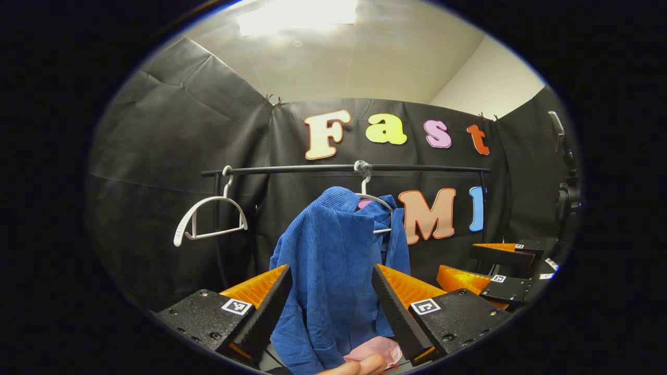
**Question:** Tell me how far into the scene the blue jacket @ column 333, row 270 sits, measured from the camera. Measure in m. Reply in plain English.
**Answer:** Along the camera's viewing axis, the blue jacket @ column 333, row 270 is 0.258 m out.

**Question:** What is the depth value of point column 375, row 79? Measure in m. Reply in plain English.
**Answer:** Relative to the camera, point column 375, row 79 sits at a depth of 1.613 m.

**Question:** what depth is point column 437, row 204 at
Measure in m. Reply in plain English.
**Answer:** Along the camera's viewing axis, point column 437, row 204 is 0.691 m out.

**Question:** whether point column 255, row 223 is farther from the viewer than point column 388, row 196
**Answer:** Yep

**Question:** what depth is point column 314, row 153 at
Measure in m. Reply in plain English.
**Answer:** Point column 314, row 153 has a depth from the camera of 0.837 m.

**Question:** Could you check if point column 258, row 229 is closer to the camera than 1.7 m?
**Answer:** Yep

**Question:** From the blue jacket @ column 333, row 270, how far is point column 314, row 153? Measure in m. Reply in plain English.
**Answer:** The distance of the blue jacket @ column 333, row 270 from point column 314, row 153 is about 0.695 m.

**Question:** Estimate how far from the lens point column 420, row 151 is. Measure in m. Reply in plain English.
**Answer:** Point column 420, row 151 lies at roughly 0.782 m from the camera.

